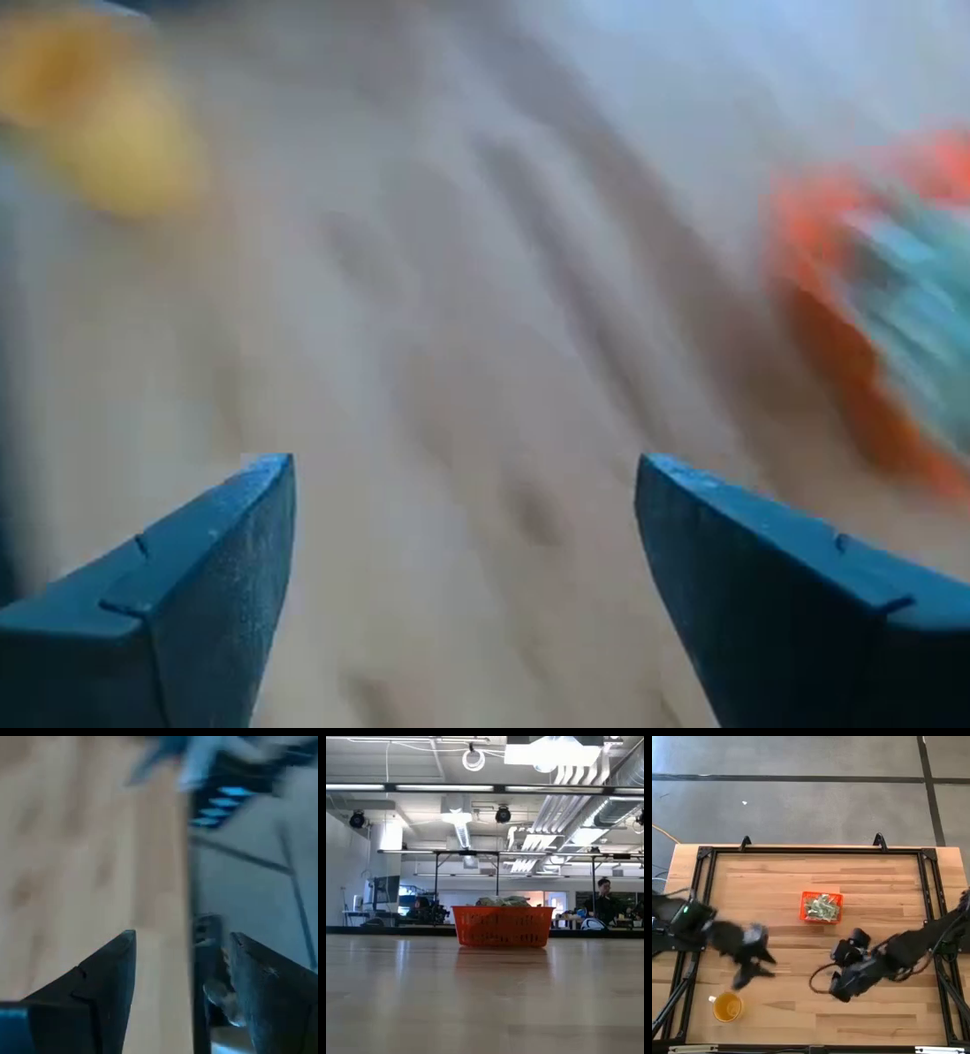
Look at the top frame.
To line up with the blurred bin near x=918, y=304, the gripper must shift right.
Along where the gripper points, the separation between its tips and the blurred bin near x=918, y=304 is 17.0 cm.
